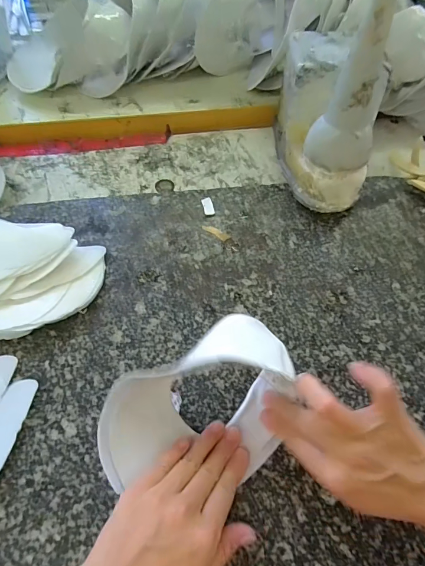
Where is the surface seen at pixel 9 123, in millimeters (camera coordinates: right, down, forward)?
(-285, -224, 484)

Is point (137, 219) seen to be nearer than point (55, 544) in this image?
No

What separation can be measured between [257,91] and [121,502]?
53.6cm

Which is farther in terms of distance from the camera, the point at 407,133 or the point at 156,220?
the point at 407,133

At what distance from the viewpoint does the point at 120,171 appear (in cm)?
46.9

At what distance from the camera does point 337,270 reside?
37.2 cm

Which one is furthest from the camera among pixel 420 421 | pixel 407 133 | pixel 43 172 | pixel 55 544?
pixel 407 133

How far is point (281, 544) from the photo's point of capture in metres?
0.257

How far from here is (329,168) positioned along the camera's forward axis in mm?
363

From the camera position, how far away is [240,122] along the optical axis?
0.522 metres

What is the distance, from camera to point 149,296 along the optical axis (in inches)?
13.89

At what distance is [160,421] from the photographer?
0.267 meters

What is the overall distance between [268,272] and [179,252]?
0.100 meters

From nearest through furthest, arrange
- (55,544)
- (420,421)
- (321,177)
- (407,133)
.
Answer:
(55,544) → (420,421) → (321,177) → (407,133)

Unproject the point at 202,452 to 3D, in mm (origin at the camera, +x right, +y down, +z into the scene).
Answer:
(-8, 131, 267)

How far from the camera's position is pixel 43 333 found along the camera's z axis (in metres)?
0.331

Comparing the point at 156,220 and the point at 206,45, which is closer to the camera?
the point at 156,220

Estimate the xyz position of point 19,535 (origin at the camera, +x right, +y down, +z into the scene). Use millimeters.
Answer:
(-144, 188, 258)

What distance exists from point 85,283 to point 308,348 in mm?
229

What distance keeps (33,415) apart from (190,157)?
36.8 centimetres

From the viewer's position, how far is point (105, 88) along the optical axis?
517 mm

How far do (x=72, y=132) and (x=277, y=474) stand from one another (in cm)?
50.6
